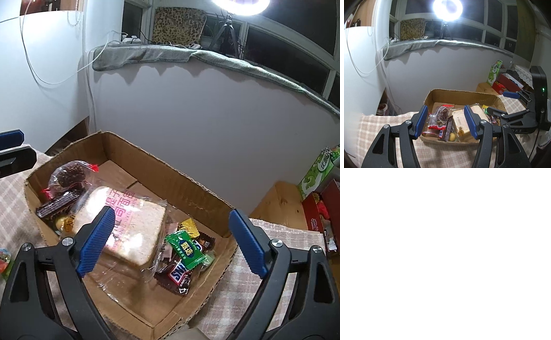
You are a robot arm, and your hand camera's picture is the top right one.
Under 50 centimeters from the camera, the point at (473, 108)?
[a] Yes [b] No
[a]
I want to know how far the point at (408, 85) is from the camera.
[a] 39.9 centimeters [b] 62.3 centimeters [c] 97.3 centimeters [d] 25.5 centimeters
[b]
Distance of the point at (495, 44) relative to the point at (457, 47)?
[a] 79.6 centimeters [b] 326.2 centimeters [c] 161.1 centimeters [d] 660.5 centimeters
[c]
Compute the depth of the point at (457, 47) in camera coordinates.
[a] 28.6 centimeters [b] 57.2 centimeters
[b]
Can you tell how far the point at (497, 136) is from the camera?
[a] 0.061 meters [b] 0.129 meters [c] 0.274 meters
[a]
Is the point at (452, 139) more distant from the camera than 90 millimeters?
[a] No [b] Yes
[b]
